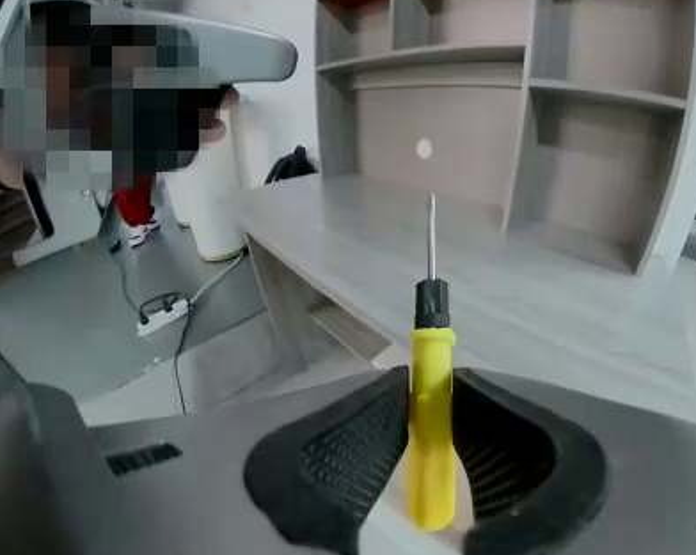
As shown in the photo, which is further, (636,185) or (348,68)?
(348,68)

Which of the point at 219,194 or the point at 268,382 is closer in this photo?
the point at 268,382

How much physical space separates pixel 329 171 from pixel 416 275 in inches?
25.00

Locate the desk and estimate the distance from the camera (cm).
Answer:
[458, 266], 37.2 cm

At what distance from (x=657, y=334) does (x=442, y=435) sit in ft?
1.092

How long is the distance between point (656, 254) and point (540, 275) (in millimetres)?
311

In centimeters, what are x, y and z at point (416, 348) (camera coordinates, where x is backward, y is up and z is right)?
(-11.4, -3.2, 2.9)

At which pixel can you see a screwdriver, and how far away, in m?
[430,438], 0.106 m

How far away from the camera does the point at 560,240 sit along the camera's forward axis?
1.308 ft

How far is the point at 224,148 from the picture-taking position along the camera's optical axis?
1.175m

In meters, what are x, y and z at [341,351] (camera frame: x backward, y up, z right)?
(-1.163, -0.316, -0.032)

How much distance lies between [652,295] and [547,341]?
9.12 inches

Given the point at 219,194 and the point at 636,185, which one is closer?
the point at 636,185

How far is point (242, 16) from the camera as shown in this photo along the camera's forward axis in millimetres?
1195

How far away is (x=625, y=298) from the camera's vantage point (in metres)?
0.244

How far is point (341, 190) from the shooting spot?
737mm

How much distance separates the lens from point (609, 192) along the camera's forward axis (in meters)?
0.332

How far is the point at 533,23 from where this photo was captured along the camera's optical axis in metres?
0.230

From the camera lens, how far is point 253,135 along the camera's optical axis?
1533 millimetres
